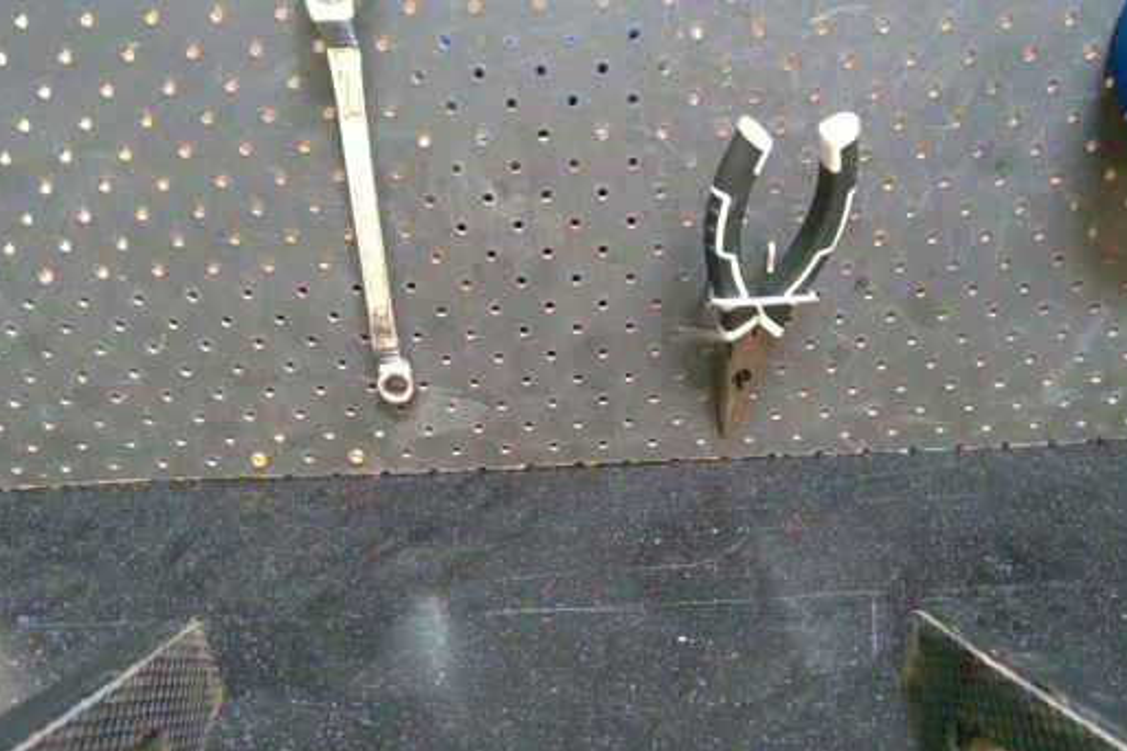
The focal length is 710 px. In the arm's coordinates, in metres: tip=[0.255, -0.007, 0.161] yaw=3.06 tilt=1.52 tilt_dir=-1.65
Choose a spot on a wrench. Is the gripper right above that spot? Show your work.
Wrench: at (363, 200)
Going straight down, the gripper lands: below the image
Gap right in the image ≈ -0.095 m
Gap up in the image ≈ 0.243 m
Image right, in the arm's axes = (cos(yaw), sin(yaw)) = (cos(3.06), sin(3.06)) = (-0.997, 0.082)
Image up, in the arm's axes = (-sin(yaw), cos(yaw)) = (-0.082, -0.997)
Move = gap right × image right + gap up × image up = -0.095 × (-0.997, 0.082) + 0.243 × (-0.082, -0.997) = (0.075, -0.250) m
Target = tip + move = (0.255, -0.007) + (0.075, -0.250) = (0.330, -0.257) m
Length of the move = √(0.075² + (-0.250)²) = 0.261 m
Lined up (within 0.02 m)? 0.261 ≥ 0.02, so no
